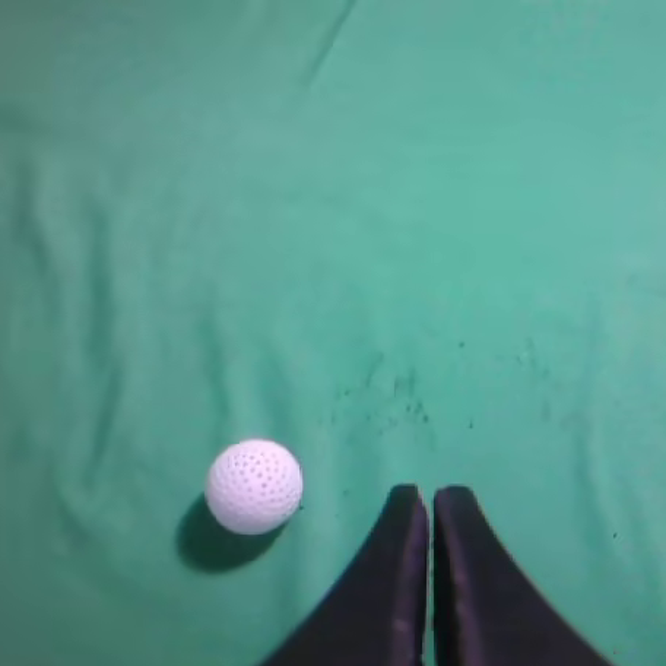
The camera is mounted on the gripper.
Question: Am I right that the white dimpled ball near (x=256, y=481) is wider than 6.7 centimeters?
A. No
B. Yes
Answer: A. No

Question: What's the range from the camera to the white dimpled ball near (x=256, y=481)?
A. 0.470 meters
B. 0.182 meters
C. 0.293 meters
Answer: C. 0.293 meters

